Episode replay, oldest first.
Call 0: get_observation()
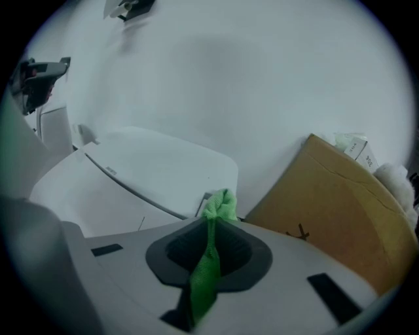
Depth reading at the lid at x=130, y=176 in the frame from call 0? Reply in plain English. I'd estimate 13.9 centimeters.
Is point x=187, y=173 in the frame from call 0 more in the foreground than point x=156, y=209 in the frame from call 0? No.
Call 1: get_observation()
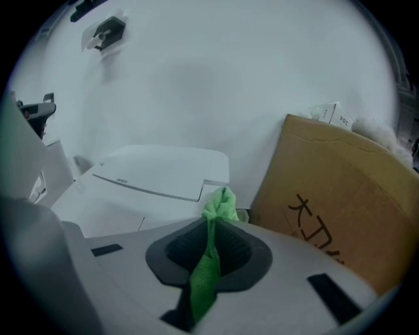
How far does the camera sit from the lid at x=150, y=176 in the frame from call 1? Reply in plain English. Maybe 18.7 centimeters.
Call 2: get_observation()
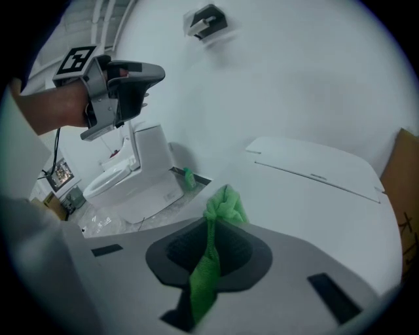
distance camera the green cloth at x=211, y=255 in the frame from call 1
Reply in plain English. That's 9.5 centimeters.
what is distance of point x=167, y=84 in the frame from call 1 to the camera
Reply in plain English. About 28.3 centimeters.
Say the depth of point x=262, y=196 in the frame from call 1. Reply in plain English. 46.8 centimeters.
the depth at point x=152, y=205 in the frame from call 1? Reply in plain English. Roughly 13.4 centimeters from the viewpoint.
